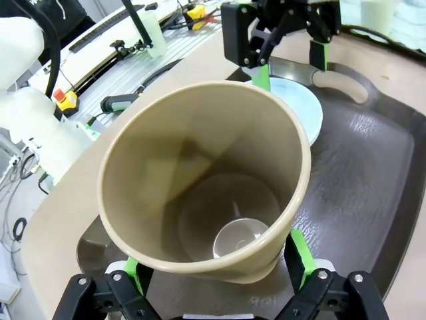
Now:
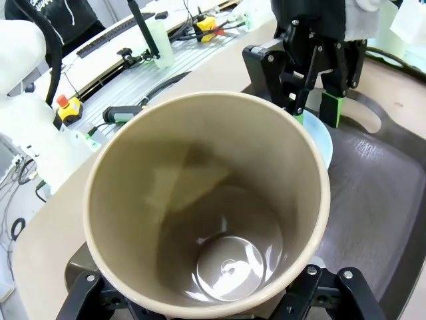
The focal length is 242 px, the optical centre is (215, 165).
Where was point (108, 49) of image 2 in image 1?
[100, 42]
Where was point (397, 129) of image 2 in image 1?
[384, 98]
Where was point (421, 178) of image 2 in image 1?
[410, 142]
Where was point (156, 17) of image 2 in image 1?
[146, 9]
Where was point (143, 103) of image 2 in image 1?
[139, 90]
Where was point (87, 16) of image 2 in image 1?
[76, 12]
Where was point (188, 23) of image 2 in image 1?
[178, 12]
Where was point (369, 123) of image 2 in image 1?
[357, 94]
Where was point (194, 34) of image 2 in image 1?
[184, 23]
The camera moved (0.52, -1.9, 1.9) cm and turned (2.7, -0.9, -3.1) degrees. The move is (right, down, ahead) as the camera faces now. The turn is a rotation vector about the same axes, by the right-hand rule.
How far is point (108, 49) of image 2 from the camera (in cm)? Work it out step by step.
Same point in image 1: (100, 42)
Lens distortion: too large to triangulate
Depth ≈ 92.1 cm
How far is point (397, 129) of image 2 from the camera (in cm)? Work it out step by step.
Same point in image 1: (384, 98)
Lens distortion: too large to triangulate
Depth ≈ 23.5 cm
